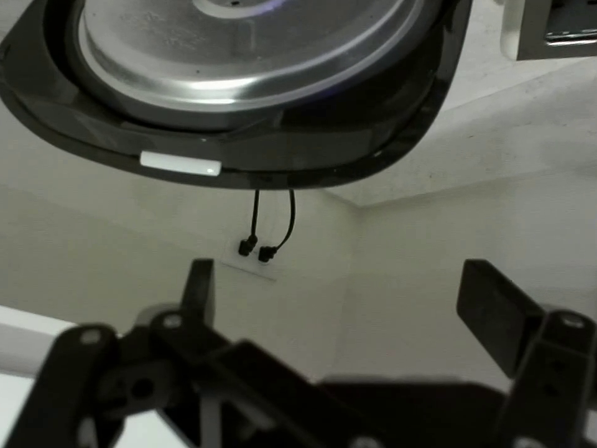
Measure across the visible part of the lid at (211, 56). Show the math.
Actual size ≈ 15.0 cm
Edge pixels: (83, 56), (382, 56)
Size in the image = 382 - 83 = 299 px
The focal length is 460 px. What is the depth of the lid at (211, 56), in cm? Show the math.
Depth = focal length * actual size / size in the image = 460 * 15.0 / 299 = 23.1 cm
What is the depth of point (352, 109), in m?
0.19
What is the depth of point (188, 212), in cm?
74.4
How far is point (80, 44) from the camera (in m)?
0.24
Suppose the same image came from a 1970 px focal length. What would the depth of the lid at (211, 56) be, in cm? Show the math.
Depth = focal length * actual size / size in the image = 1970 * 15.0 / 299 = 98.8 cm
